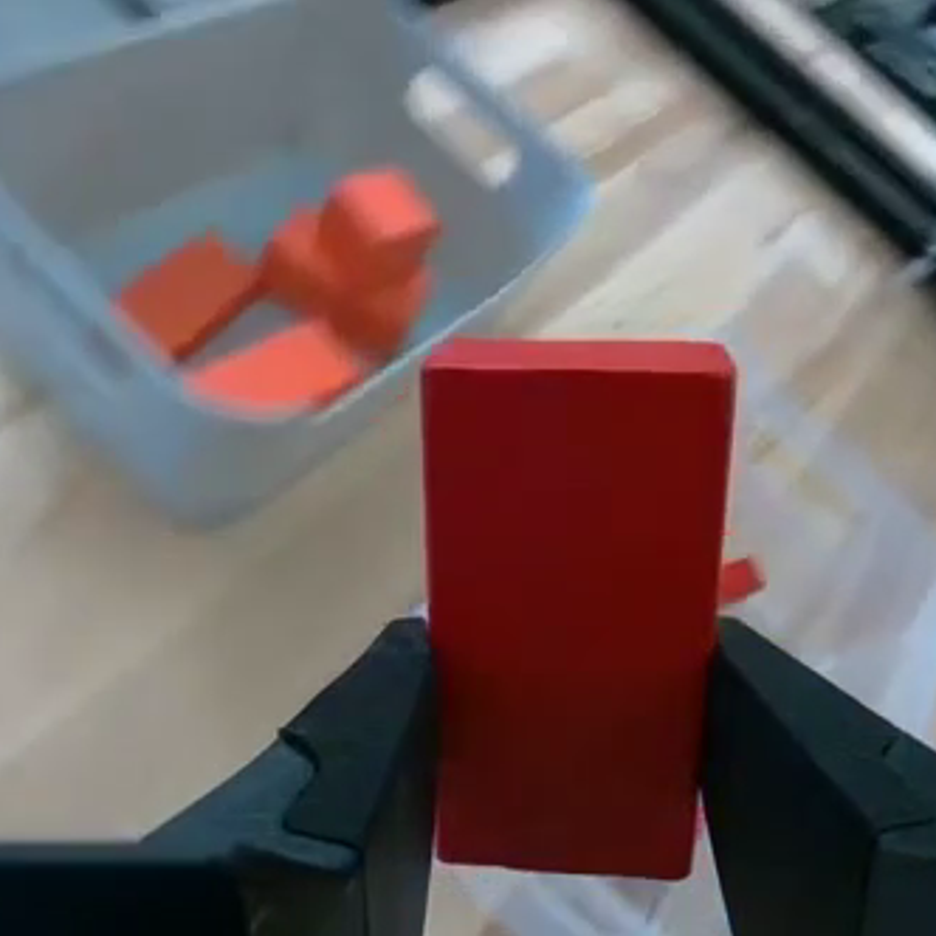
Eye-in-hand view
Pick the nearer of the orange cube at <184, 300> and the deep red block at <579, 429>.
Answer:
the deep red block
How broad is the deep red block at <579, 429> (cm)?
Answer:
2.9 centimetres
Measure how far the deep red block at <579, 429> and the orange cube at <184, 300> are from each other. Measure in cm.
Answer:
28.0 centimetres
